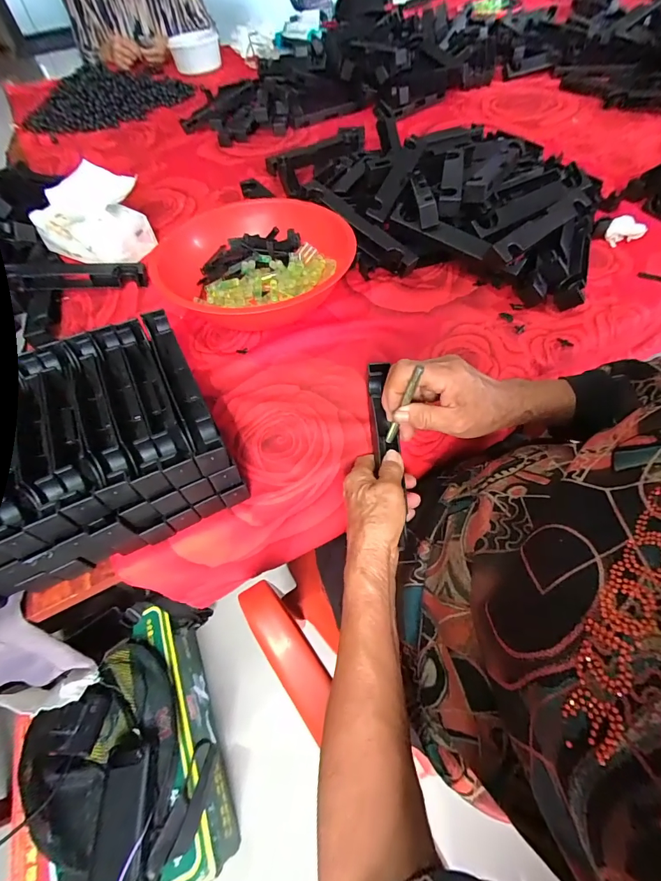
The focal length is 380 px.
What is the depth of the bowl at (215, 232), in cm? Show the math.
Edge pixels: (156, 287), (356, 237)
Real span ~ 27.3 cm
Span in the image = sqrt((356 - 156)**2 + (287 - 237)**2) = 206 px
Distance from the camera = focal length * real span / span in the image = 380 * 27.3 / 206 = 50.4 cm
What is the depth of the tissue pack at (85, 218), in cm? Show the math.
Edge pixels: (29, 218), (147, 218)
Real span ~ 18.8 cm
Span in the image = 147 - 29 = 118 px
Distance from the camera = focal length * real span / span in the image = 380 * 18.8 / 118 = 60.5 cm
